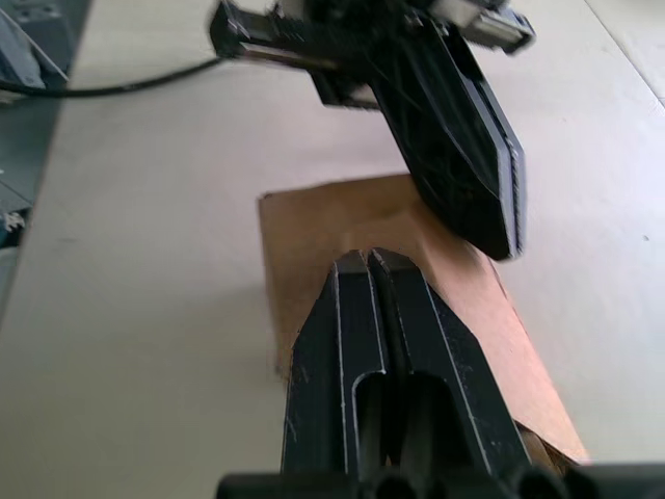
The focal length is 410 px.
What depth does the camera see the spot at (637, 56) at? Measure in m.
Its depth is about 0.292 m.

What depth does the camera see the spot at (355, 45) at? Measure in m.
Its depth is about 0.112 m.

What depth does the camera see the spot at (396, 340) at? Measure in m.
Its depth is about 0.067 m.

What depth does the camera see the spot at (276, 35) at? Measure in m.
Its depth is about 0.098 m.

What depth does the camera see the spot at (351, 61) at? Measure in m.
Its depth is about 0.113 m.

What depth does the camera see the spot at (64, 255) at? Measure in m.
Its depth is about 0.160 m.

